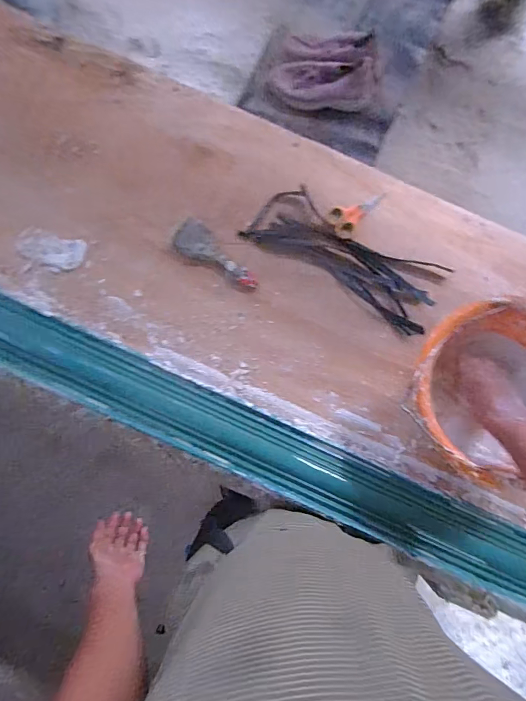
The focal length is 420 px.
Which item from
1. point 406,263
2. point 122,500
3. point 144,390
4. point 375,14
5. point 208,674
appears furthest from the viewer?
point 122,500

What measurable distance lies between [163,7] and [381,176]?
4.761 ft

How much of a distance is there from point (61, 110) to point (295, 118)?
0.538 metres

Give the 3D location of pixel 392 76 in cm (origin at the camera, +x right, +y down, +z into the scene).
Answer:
(32.8, -68.2, 108.8)

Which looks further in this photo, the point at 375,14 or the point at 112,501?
the point at 112,501

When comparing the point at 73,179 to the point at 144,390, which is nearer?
the point at 144,390

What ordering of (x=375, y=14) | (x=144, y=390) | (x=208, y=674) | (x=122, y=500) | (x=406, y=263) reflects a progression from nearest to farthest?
(x=208, y=674), (x=144, y=390), (x=406, y=263), (x=375, y=14), (x=122, y=500)

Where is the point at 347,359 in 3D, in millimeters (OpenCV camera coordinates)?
(145, 18, 708)

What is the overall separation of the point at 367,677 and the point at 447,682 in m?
0.049

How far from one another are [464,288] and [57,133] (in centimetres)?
73.9

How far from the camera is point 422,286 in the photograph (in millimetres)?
719

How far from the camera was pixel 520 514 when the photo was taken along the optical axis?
2.072 feet

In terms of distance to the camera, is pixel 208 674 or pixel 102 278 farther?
pixel 102 278

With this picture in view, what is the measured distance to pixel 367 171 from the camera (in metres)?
0.745

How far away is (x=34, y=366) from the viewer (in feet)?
2.206

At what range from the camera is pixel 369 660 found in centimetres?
25.7

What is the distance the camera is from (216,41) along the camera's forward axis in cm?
166.1

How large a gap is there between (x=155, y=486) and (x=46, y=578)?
0.648m

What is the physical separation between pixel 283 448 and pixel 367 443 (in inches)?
5.79

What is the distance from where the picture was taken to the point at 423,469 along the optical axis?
68.0 cm

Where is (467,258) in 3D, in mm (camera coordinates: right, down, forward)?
(357, -158, 722)

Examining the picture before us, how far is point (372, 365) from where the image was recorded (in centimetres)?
70.4

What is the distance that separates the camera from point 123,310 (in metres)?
0.741
